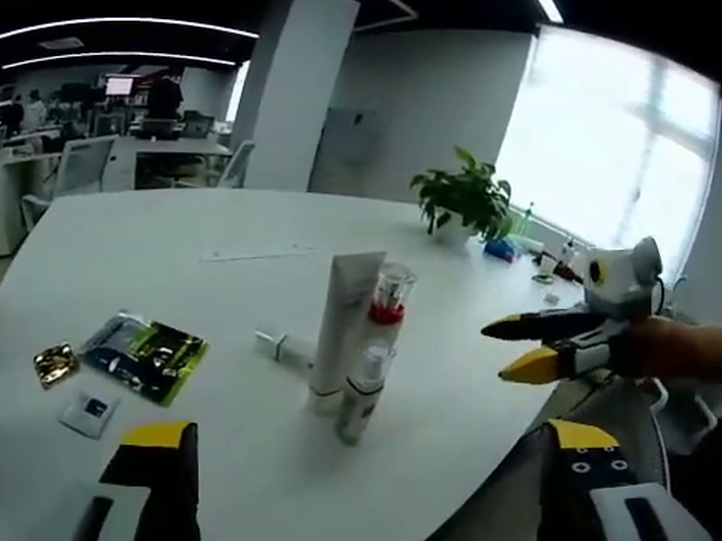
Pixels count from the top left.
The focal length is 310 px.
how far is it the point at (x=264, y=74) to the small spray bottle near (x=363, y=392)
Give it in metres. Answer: approx. 3.108 m
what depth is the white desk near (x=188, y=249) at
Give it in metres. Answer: approx. 0.590 m
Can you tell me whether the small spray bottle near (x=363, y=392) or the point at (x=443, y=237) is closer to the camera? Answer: the small spray bottle near (x=363, y=392)
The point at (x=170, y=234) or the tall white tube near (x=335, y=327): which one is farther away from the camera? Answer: the point at (x=170, y=234)
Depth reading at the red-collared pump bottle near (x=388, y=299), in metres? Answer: approx. 0.302 m
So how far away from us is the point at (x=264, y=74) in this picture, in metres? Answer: approx. 2.464 m
